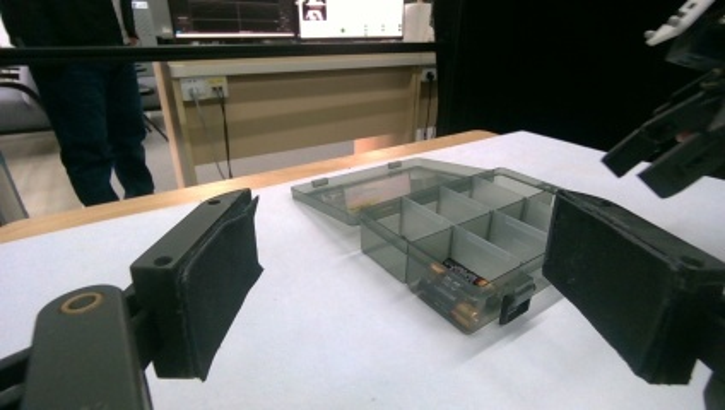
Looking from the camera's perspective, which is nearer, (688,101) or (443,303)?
(443,303)

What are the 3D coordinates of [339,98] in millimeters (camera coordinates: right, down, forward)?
(-93, -466, 1626)

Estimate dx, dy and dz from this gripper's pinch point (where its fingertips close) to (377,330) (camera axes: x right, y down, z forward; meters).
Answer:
(0.000, 0.076, 0.130)

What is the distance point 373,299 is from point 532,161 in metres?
0.386

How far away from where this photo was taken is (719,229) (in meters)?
0.365

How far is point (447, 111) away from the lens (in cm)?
126.1

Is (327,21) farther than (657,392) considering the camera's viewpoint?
Yes

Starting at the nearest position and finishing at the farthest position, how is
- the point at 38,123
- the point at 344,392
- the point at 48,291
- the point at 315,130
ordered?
the point at 344,392 → the point at 48,291 → the point at 315,130 → the point at 38,123

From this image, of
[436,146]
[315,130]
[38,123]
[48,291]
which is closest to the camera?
[48,291]

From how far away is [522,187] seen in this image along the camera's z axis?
37.9cm

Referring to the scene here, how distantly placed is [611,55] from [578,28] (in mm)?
111

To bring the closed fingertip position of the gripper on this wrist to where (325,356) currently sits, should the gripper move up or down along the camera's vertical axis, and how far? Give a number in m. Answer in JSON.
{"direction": "down", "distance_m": 0.085}

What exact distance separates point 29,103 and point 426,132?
106.68 inches

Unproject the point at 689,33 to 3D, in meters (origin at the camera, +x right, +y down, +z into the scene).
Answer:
(0.235, -0.122, 0.263)

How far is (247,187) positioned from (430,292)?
33.0cm

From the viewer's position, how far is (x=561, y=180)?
1.567 feet

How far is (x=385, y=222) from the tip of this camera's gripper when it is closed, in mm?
223

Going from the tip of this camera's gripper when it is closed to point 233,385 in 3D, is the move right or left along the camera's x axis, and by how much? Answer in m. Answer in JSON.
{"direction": "left", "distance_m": 0.081}

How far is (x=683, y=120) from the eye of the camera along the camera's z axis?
280 millimetres

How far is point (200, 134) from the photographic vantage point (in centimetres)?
143.4

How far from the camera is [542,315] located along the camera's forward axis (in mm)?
258

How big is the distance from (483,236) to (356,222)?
0.110 metres

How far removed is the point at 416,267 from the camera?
0.266 m

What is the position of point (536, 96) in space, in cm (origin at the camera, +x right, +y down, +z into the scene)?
(49.9, -30.7, 104.9)

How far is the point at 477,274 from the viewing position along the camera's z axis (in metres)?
0.276

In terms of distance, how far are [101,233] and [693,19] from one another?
512 millimetres
